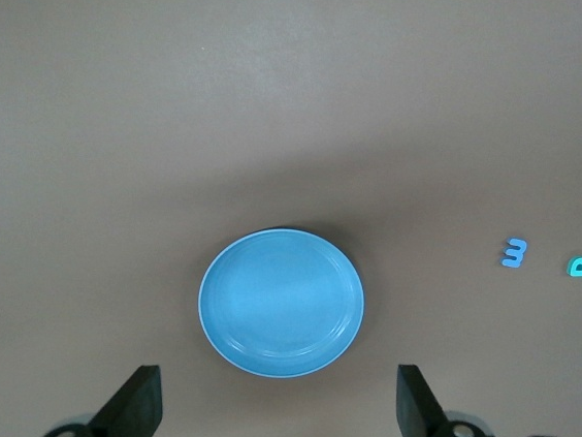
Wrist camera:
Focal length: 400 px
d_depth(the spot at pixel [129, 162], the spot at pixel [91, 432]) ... 347 mm
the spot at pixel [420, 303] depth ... 507 mm
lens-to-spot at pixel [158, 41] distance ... 425 mm
